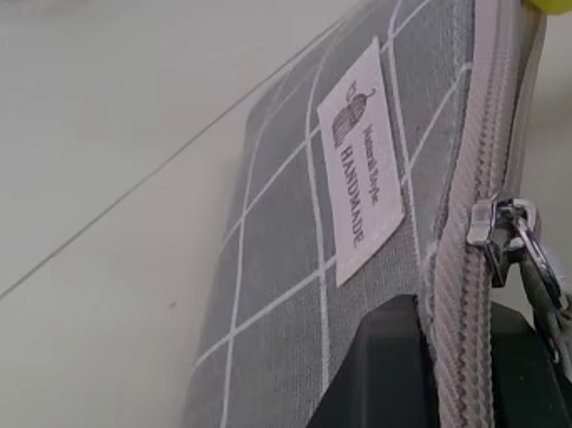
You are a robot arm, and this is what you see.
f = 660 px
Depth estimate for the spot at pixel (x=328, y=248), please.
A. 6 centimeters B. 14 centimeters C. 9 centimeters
B
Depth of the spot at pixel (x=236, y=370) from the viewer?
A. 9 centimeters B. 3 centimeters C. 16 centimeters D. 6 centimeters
C
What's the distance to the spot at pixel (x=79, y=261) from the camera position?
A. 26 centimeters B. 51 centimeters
A
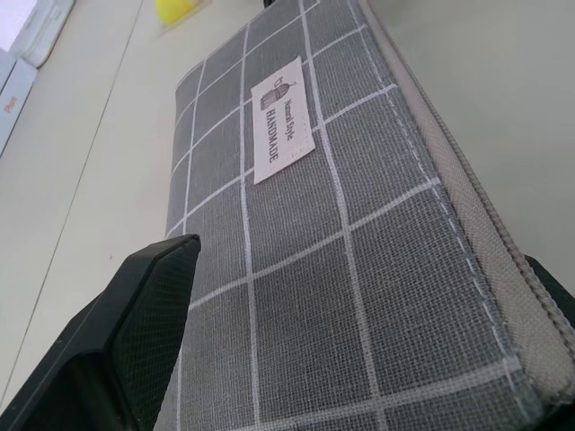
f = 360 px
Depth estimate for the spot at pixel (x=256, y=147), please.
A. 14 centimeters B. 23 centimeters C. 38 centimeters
A
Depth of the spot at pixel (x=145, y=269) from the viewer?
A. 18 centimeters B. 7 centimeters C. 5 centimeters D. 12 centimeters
B
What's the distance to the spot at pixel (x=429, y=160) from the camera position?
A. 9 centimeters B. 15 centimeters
A
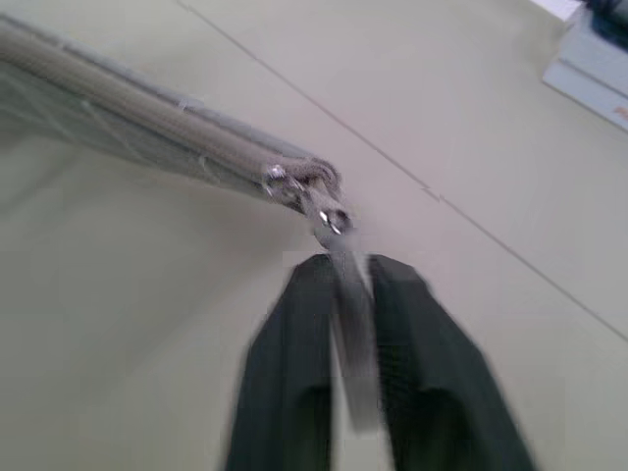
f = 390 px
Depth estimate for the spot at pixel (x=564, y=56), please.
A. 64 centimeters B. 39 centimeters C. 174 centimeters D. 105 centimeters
B
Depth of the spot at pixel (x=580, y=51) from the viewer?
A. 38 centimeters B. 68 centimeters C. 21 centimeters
A
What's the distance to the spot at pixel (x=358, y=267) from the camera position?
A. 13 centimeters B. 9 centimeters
B
